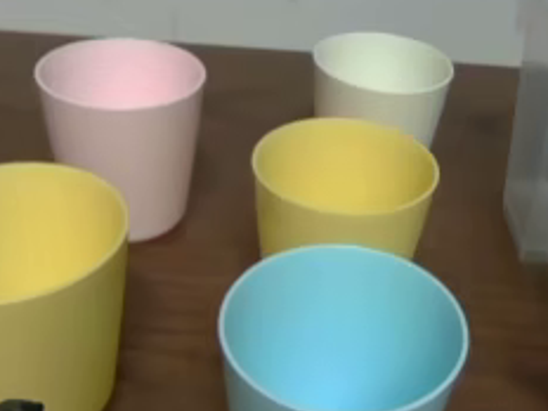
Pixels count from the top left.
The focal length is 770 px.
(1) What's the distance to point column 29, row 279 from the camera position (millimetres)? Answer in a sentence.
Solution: Point column 29, row 279 lies at roughly 321 mm from the camera.
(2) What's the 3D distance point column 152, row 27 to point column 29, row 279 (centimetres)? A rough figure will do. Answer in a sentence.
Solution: Taking depth into account, point column 152, row 27 and point column 29, row 279 are 33 cm apart.
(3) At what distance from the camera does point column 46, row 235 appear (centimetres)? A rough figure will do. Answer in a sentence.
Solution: The distance from the camera to point column 46, row 235 is 32 cm.
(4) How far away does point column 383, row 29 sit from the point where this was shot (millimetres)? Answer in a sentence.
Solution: The depth of point column 383, row 29 is 595 mm.
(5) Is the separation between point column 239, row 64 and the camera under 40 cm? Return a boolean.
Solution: False
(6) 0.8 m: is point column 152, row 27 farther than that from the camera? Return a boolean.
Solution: False
